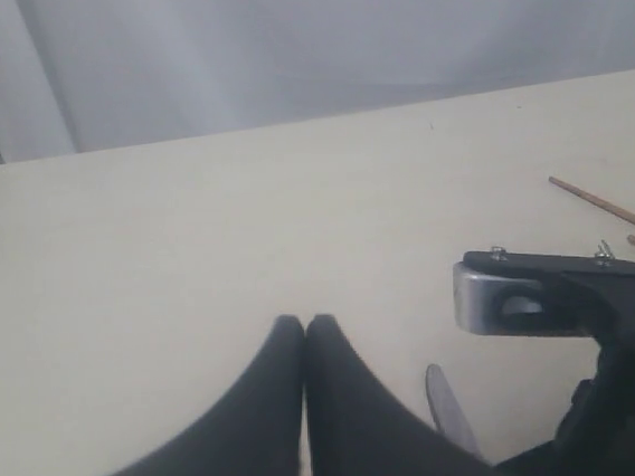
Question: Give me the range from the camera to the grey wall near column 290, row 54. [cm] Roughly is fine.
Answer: 81 centimeters

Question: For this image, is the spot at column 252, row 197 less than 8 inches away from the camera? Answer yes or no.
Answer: No

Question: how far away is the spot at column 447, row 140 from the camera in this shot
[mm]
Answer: 551 millimeters

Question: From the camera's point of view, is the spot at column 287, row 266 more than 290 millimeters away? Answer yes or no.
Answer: Yes

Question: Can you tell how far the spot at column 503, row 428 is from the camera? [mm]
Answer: 287 millimeters

